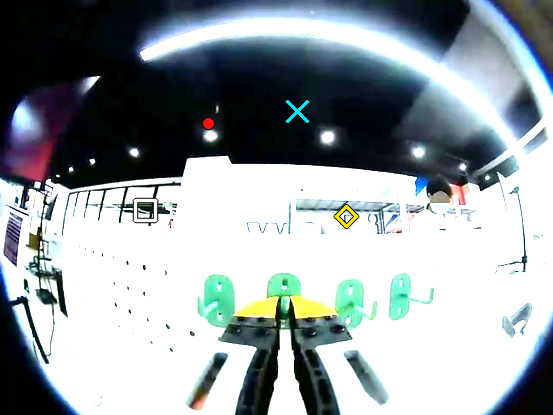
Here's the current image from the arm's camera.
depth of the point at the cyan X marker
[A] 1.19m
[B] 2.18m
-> B
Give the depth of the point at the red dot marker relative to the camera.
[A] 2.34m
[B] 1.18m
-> A
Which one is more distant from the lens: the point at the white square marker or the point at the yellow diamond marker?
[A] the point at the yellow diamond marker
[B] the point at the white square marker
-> B
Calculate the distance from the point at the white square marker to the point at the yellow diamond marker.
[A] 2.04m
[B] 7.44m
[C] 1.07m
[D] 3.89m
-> D
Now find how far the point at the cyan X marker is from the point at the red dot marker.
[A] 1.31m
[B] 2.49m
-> A
